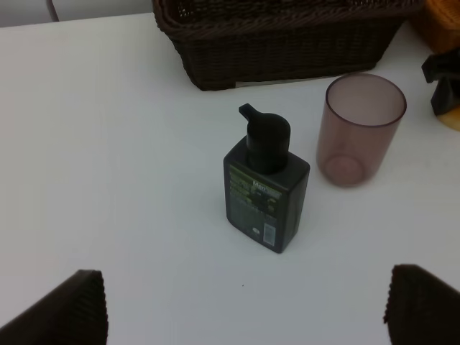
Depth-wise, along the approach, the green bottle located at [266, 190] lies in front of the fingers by 19.7cm.
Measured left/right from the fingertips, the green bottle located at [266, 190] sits 2.2cm to the right.
